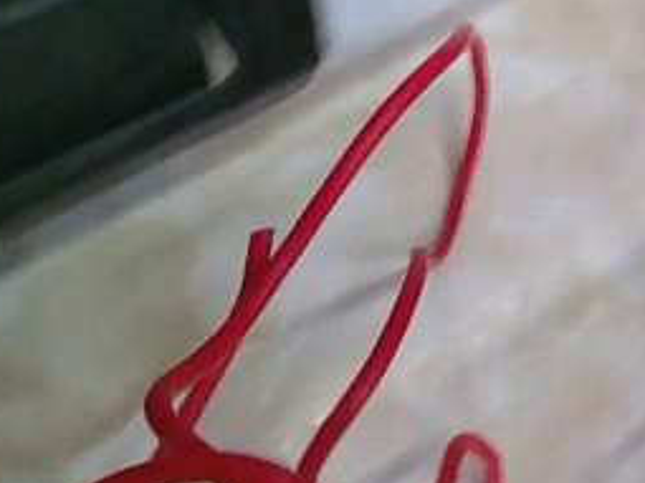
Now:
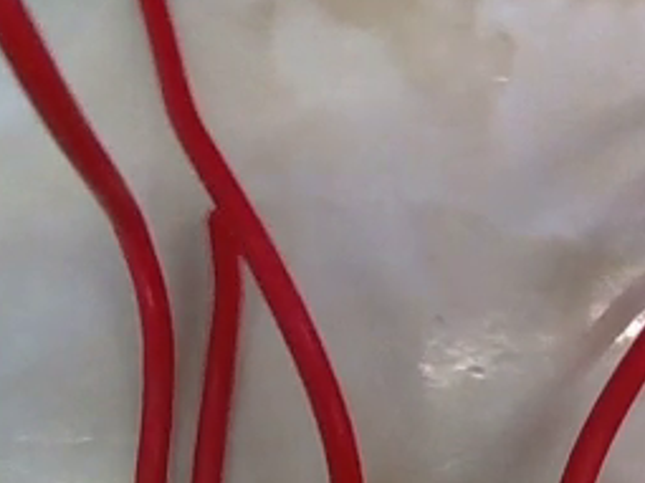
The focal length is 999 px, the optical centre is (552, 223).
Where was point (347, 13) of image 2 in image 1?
out of view
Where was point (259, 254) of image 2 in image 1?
out of view
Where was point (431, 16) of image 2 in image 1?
out of view
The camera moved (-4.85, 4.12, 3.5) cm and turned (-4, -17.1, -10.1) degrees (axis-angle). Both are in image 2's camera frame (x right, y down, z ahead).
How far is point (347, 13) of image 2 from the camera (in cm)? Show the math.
In image 1: out of view, so can't triangulate
Depth by eye ≈ 10.3 cm
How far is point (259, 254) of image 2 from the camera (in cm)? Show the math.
In image 1: out of view, so can't triangulate
Depth by eye ≈ 9.6 cm
